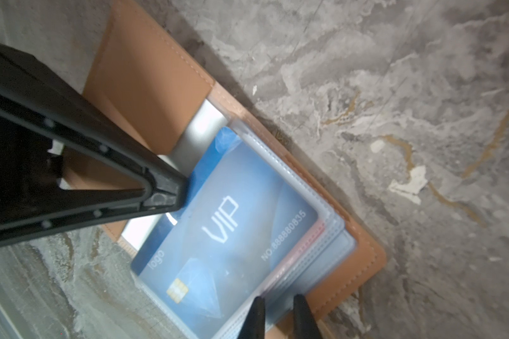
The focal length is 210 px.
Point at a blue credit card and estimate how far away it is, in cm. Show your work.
Location: (212, 249)
Edge pixels: (185, 205), (264, 280)
Apparent size = √((264 − 185)² + (280 − 205)²) = 109 px
Physical size ≈ 4.7 cm
Distance from the camera = focal length × physical size ÷ apparent size = 210 × 4.7 ÷ 109 = 9.1 cm
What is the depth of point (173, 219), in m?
0.099
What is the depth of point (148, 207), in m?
0.092
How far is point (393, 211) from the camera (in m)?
0.085
